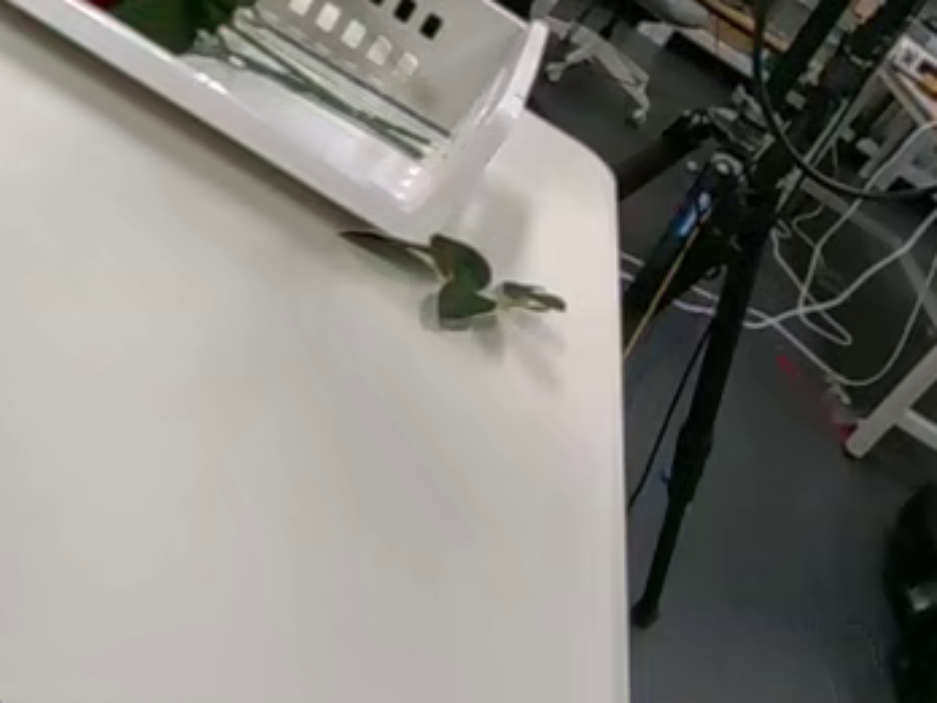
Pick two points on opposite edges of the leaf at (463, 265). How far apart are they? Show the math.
True size ≈ 4.4 cm
Endpoints: (431, 249), (491, 279)
Size in the image = √((491 - 431)² + (279 - 249)²) = 67 px
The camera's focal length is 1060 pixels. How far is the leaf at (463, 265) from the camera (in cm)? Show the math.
Distance from the camera = focal length × true size / size in the image = 1060 × 4.4 / 67 = 69.6 cm
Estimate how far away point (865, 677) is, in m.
2.00
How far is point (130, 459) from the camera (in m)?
0.42
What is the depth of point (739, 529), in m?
2.18
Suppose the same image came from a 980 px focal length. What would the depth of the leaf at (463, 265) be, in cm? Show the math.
Distance from the camera = focal length × true size / size in the image = 980 × 4.4 / 67 = 64.4 cm
